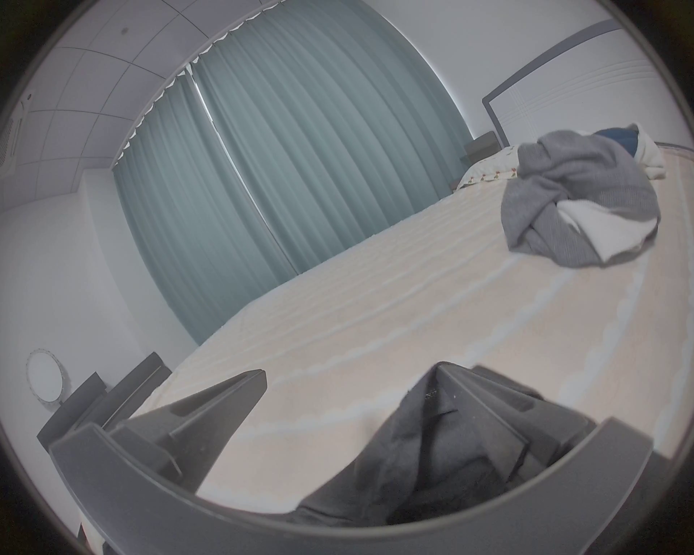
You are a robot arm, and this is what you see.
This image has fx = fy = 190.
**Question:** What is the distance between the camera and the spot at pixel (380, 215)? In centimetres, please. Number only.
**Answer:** 126.9

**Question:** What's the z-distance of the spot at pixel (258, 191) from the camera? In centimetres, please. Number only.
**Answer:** 126.4

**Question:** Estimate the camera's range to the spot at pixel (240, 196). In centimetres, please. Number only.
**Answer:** 128.3

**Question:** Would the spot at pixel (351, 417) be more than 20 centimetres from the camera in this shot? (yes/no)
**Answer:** no

